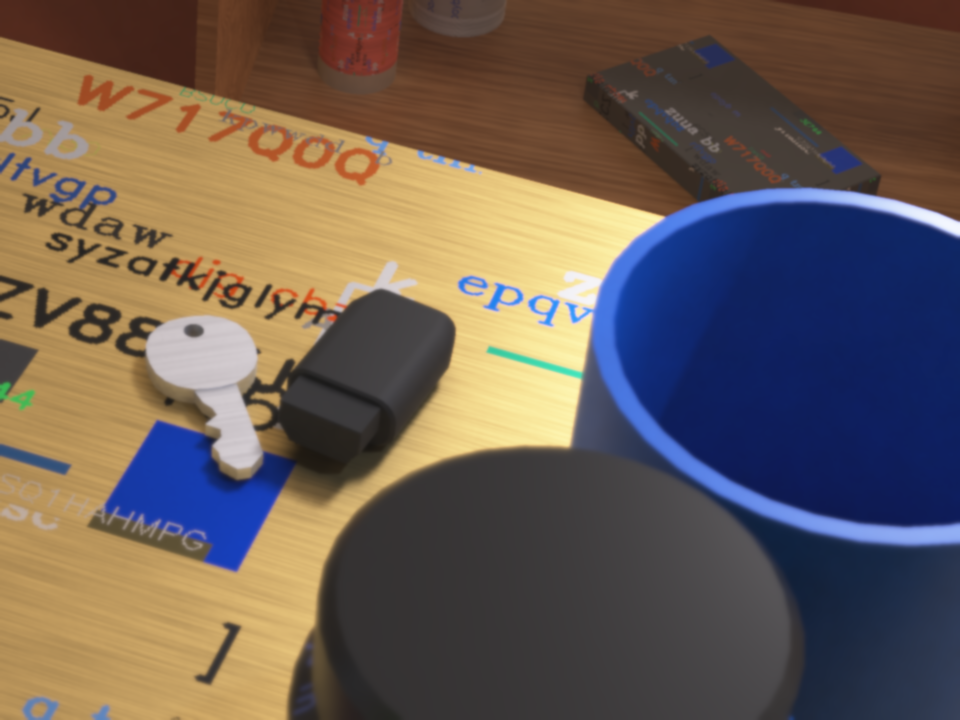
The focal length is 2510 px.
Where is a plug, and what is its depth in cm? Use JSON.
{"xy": [366, 374], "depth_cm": 46.7}
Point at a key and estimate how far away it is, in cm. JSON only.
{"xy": [211, 382], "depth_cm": 47.3}
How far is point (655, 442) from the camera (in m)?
0.334
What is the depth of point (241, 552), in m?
0.446
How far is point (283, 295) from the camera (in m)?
0.500
